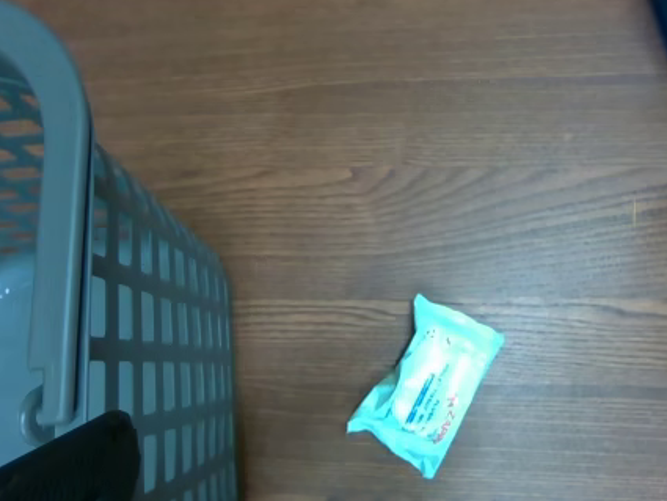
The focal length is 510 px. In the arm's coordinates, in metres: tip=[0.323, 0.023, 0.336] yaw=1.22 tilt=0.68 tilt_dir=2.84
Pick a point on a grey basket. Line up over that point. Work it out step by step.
Grey basket: at (61, 327)
Spot straight below the gripper: (413, 392)
Error right in the image ≈ -0.114 m
Error up in the image ≈ 0.026 m
Image right, in the arm's axes = (cos(yaw), sin(yaw)) = (cos(1.22), sin(1.22)) = (0.344, 0.939)
Image up, in the arm's axes = (-sin(yaw), cos(yaw)) = (-0.939, 0.344)
Move = error right × image right + error up × image up = -0.114 × (0.344, 0.939) + 0.026 × (-0.939, 0.344) = (-0.064, -0.098) m
New position = tip + move = (0.323, 0.023) + (-0.064, -0.098) = (0.259, -0.075) m
Length of the move = √((-0.064)² + (-0.098)²) = 0.117 m
Lined up before the move (within 0.02 m)? 0.117 ≥ 0.02, so no
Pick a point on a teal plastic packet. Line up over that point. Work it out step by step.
Teal plastic packet: at (411, 410)
Spot straight below the gripper: (413, 392)
Error right in the image ≈ -0.001 m
Error up in the image ≈ -0.014 m
Image right, in the arm's axes = (cos(yaw), sin(yaw)) = (cos(1.22), sin(1.22)) = (0.344, 0.939)
Image up, in the arm's axes = (-sin(yaw), cos(yaw)) = (-0.939, 0.344)
Move = error right × image right + error up × image up = -0.001 × (0.344, 0.939) + (-0.014) × (-0.939, 0.344) = (0.013, -0.006) m
New position = tip + move = (0.323, 0.023) + (0.013, -0.006) = (0.336, 0.017) m
Length of the move = √(0.013² + (-0.006)²) = 0.014 m
Lined up before the move (within 0.02 m)? 0.014 < 0.02, so yes
